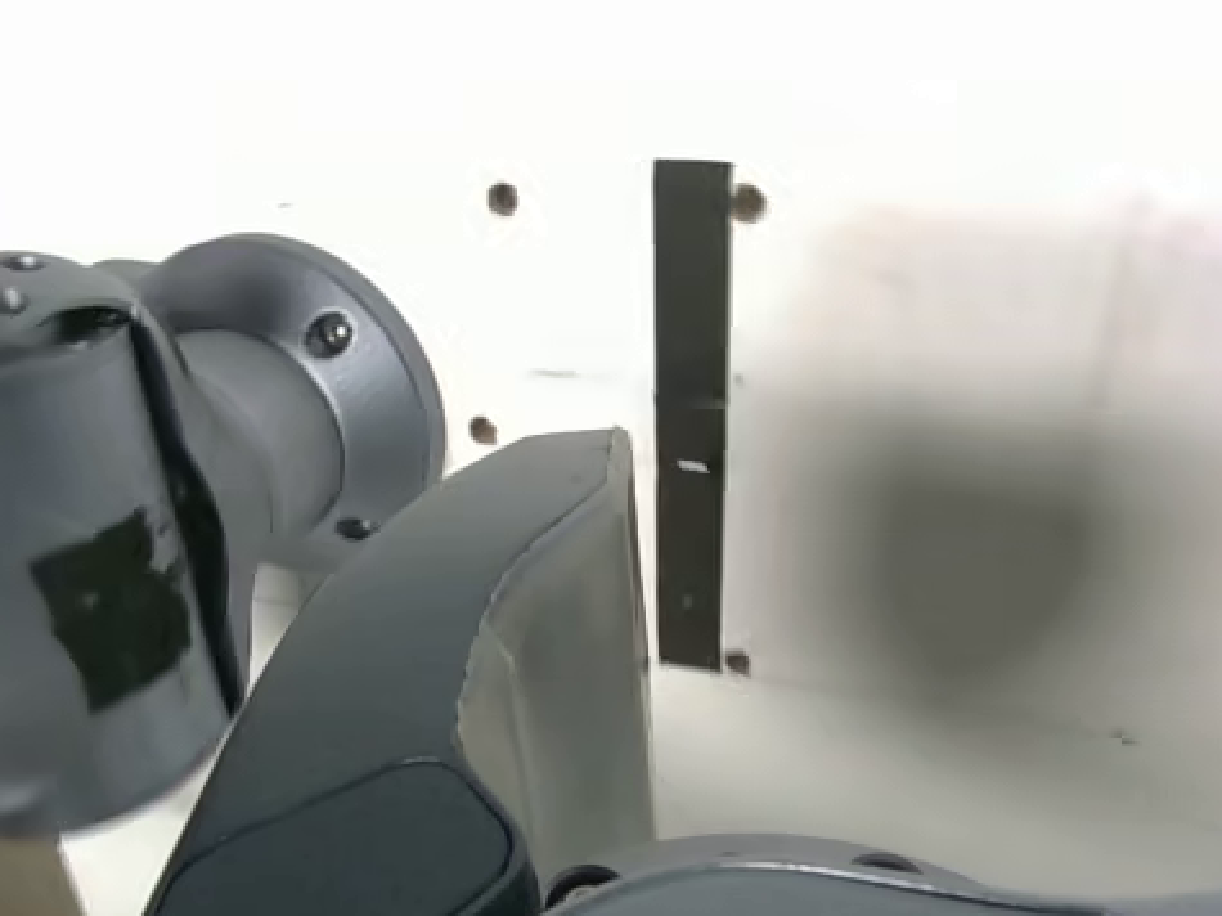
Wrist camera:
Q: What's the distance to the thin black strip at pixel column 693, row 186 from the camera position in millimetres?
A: ~247 millimeters
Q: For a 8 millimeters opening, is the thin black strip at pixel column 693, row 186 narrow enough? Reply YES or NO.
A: NO
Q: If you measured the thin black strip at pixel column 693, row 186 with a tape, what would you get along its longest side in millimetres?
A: ~147 millimeters
